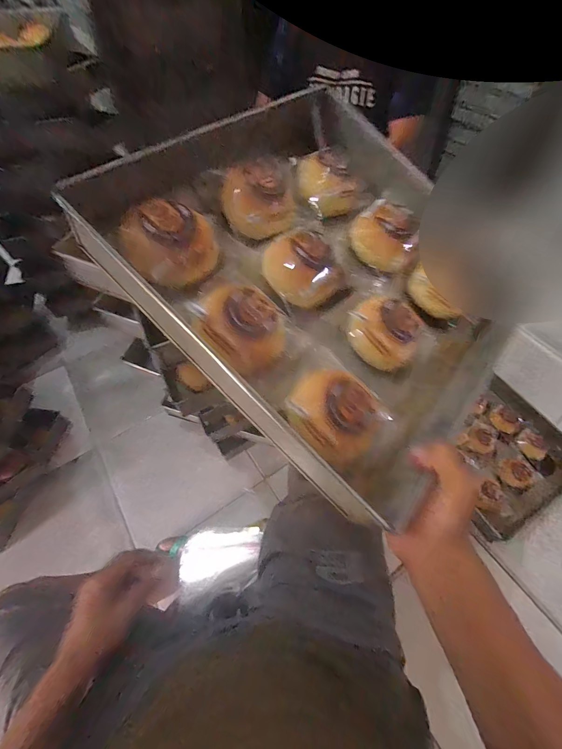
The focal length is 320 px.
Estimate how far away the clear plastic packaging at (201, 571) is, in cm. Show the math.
Edges: (156, 549), (262, 522)
True span ≈ 18.6 cm
Span in pixels = sqrt((262 - 156)^2 + (549 - 522)^2) = 109 px
Depth = focal length * true span / span in pixels = 320 * 18.6 / 109 = 54.6 cm
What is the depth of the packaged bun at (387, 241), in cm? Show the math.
Edges: (382, 199), (382, 273)
True span ≈ 10.1 cm
Span in pixels = 273 - 199 = 74 px
Depth = focal length * true span / span in pixels = 320 * 10.1 / 74 = 43.7 cm
